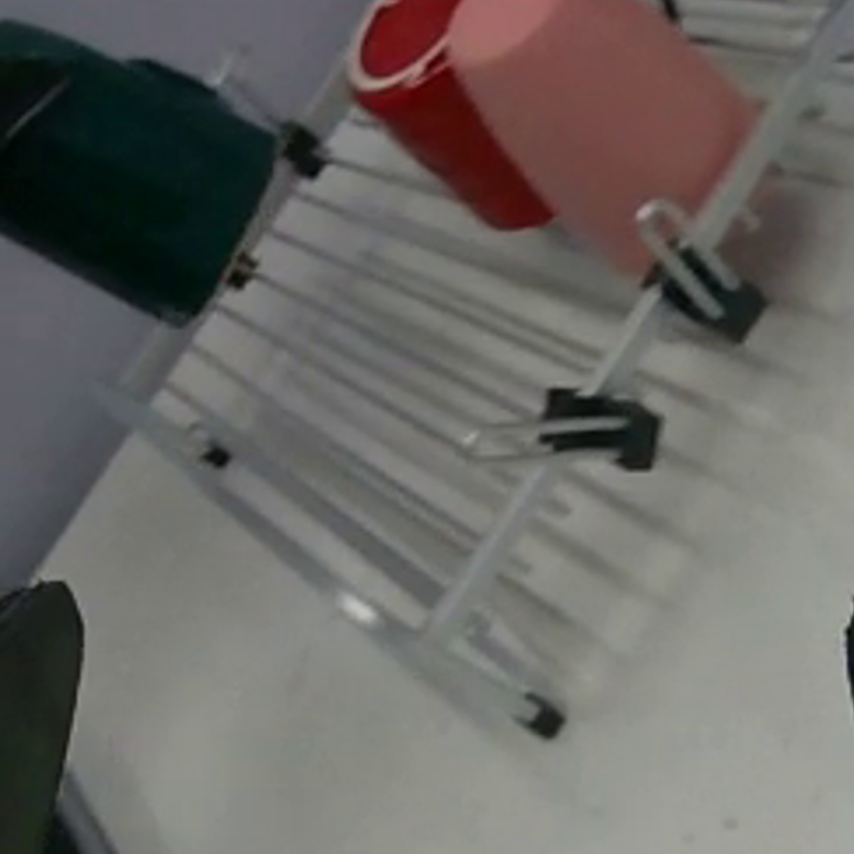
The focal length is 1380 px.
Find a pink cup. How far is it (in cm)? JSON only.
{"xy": [617, 117], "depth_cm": 44.4}
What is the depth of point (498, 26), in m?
0.438
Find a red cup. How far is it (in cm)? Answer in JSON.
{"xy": [407, 82], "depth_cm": 50.4}
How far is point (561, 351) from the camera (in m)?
0.579
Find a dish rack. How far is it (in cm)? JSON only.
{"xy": [421, 397], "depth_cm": 63.1}
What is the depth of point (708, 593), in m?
0.471
